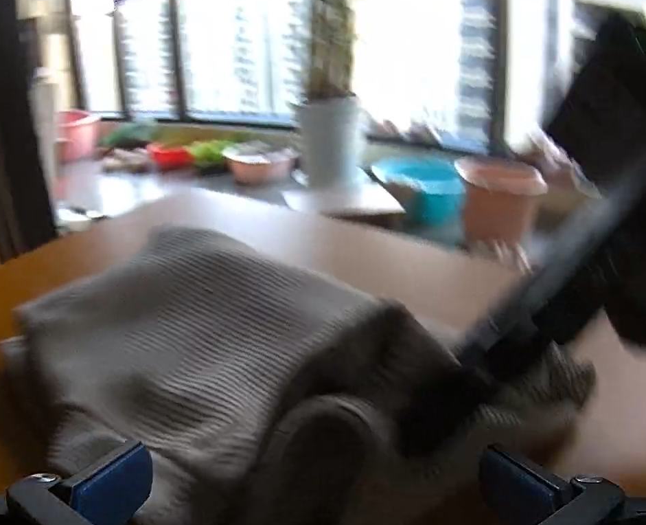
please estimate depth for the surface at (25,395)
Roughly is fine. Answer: about 1 foot
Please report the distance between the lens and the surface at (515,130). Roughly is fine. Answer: about 7 feet
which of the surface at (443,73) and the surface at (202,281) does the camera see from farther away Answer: the surface at (443,73)
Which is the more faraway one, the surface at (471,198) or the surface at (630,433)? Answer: the surface at (471,198)
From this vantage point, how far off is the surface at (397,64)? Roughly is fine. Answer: about 7 feet
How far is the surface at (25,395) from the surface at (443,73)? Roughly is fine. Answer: about 7 feet
